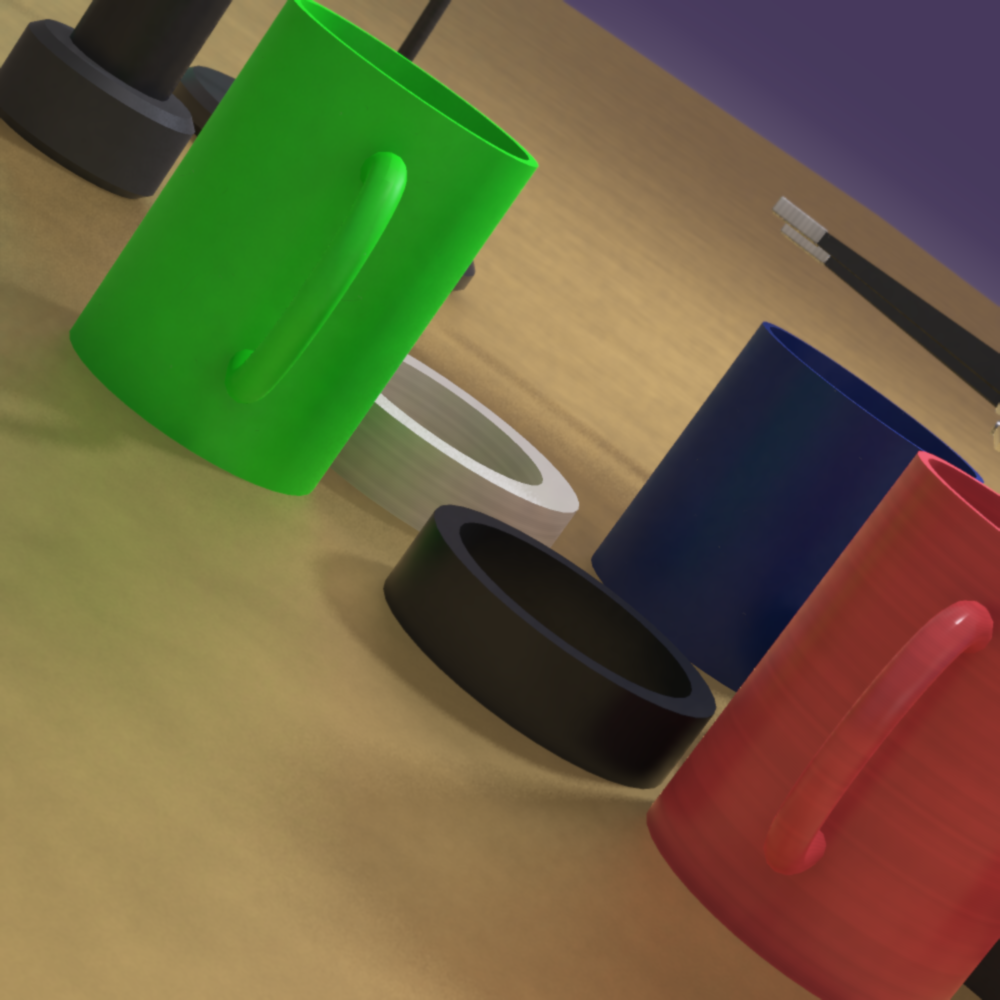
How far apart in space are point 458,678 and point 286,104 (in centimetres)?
15.5

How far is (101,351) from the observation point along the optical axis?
658mm

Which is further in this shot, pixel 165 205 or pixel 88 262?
pixel 88 262

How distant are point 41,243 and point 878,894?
33.2cm

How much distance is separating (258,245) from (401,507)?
0.375 feet

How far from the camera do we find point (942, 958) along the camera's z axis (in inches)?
23.10

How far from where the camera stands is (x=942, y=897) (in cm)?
57.7

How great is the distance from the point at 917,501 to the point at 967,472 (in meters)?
0.26

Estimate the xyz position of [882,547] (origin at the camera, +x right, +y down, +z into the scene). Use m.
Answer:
(0.091, 0.011, 0.587)

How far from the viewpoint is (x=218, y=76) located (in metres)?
1.15

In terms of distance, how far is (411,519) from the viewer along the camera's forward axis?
727 millimetres

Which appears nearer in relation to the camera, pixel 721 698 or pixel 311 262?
pixel 311 262

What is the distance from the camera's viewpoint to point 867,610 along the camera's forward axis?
58.1cm

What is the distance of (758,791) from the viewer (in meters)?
0.59

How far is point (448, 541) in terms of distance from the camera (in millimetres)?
635

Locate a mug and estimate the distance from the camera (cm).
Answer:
[268,231], 63.9 cm

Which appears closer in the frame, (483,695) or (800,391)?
(483,695)

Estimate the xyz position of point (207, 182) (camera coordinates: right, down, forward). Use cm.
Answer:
(-7.7, -8.4, 64.9)
